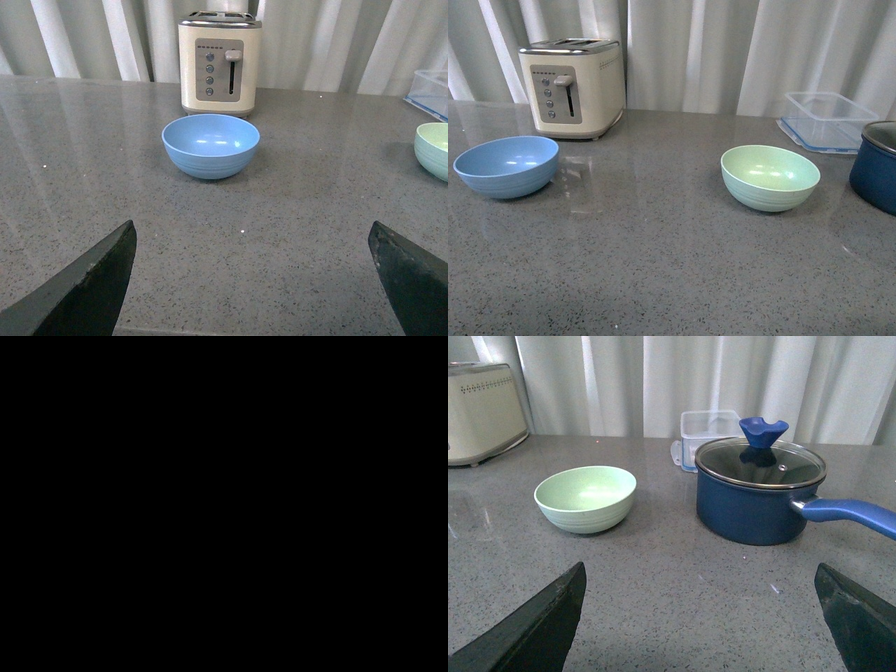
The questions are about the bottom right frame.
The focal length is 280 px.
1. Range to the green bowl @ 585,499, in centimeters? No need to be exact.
43 centimeters
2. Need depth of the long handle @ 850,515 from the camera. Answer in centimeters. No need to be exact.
26 centimeters
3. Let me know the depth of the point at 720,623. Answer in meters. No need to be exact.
0.26 meters
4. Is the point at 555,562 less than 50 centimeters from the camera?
Yes
